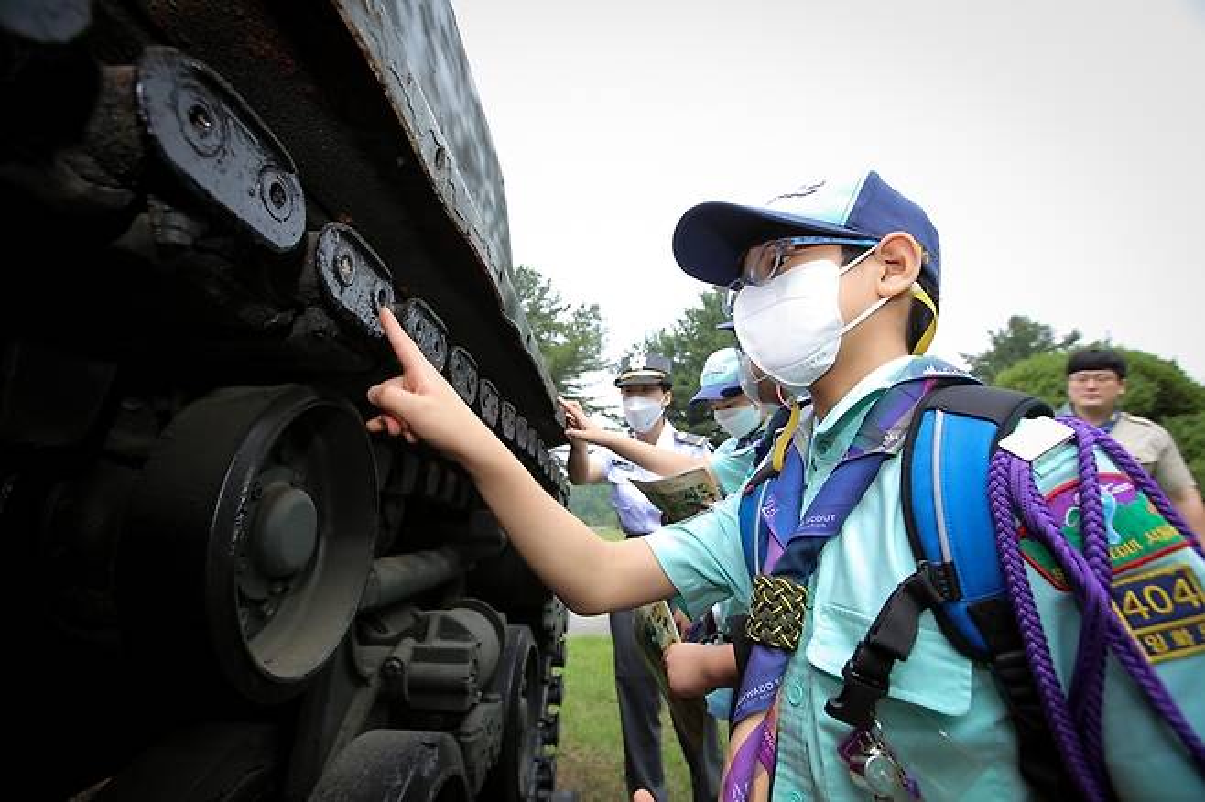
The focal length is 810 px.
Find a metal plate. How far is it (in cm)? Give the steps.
Pixel: (220, 147)
Edge pixels: (143, 52), (299, 240)
Span in pixels = √((299 − 143)² + (240 − 52)²) = 244 px
Real span ≈ 15.1 cm
Depth = focal length × real span / span in pixels = 810 × 15.1 / 244 = 50.1 cm
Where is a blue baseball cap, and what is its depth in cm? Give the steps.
Pixel: (801, 216)
Edge pixels: (674, 238), (923, 211)
Span in pixels = √((923 − 674)² + (238 − 211)²) = 250 px
Real span ≈ 24.8 cm
Depth = focal length × real span / span in pixels = 810 × 24.8 / 250 = 80.4 cm
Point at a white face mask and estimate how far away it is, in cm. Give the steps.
Pixel: (795, 323)
Edge pixels: (757, 365), (867, 251)
Span in pixels = √((867 − 757)² + (365 − 251)²) = 158 px
Real span ≈ 15.5 cm
Depth = focal length × real span / span in pixels = 810 × 15.5 / 158 = 79.5 cm
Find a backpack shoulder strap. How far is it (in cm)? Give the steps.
Pixel: (958, 572)
Edge pixels: (947, 389), (1039, 795)
Span in pixels = √((1039 − 947)² + (795 − 389)²) = 416 px
Real span ≈ 30.5 cm
Depth = focal length × real span / span in pixels = 810 × 30.5 / 416 = 59.4 cm
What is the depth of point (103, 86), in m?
0.440
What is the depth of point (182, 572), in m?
0.613
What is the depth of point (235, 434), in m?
0.640
